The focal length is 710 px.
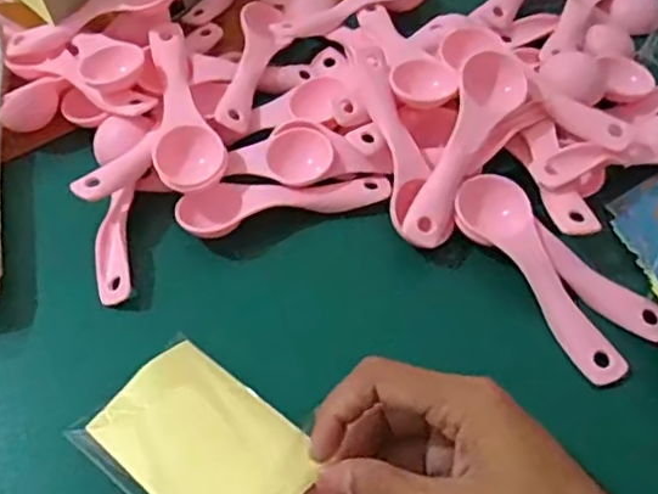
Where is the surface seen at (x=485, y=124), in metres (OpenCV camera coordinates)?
(0.080, -0.064, 0.371)

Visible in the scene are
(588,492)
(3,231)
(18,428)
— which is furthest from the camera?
(3,231)

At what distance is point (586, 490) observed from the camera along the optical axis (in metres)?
0.257

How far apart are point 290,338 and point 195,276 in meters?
0.057

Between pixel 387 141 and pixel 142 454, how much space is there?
19.6 centimetres

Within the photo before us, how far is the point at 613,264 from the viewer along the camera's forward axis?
14.48 inches

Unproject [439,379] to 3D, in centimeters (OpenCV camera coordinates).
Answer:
(4.0, 4.8, 27.1)

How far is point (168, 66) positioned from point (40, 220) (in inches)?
4.37

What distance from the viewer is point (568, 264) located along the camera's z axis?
359mm

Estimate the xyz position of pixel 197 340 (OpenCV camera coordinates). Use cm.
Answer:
(-6.6, 4.5, 35.1)

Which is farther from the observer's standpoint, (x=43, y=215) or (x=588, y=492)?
(x=43, y=215)

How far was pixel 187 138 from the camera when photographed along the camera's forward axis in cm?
36.6

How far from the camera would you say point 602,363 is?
0.339 m

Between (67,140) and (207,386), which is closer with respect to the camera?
(207,386)

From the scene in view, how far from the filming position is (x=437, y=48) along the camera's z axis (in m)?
0.403

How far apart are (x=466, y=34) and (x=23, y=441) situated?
31.7 cm

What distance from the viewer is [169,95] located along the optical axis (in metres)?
0.379

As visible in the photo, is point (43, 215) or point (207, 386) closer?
point (207, 386)

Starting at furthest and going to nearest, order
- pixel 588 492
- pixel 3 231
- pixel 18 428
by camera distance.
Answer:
pixel 3 231, pixel 18 428, pixel 588 492

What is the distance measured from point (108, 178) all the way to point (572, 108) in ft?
0.817

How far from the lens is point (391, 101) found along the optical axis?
38.0 centimetres

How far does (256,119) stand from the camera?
15.58 inches

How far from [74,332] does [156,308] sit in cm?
4.1
